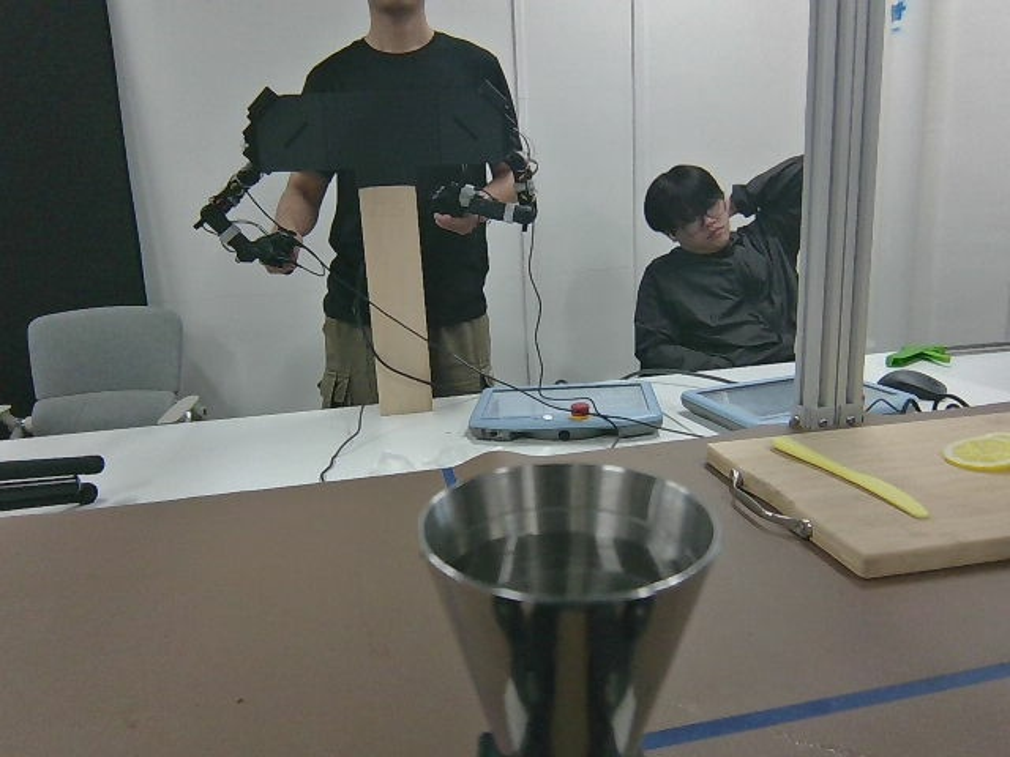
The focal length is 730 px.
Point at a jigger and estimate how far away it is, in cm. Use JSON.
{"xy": [579, 678], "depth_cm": 19.4}
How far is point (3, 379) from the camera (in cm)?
226.6
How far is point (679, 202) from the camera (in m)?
1.988
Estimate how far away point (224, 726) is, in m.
0.362
